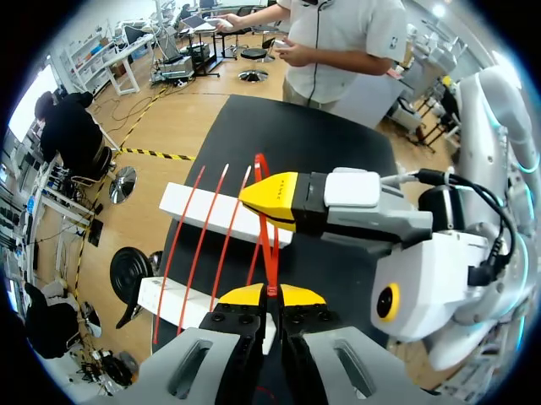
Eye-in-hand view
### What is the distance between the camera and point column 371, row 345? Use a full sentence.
In this image, the depth of point column 371, row 345 is roughly 2 inches.

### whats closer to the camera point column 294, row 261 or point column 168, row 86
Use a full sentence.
Of the two, point column 294, row 261 and point column 168, row 86, the one nearest the camera is point column 294, row 261.

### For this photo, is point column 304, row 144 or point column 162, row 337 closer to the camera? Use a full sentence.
When point column 304, row 144 and point column 162, row 337 are compared by distance to the camera, the closer is point column 162, row 337.

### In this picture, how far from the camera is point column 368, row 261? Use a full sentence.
Relative to the camera, point column 368, row 261 sits at a depth of 17 inches.

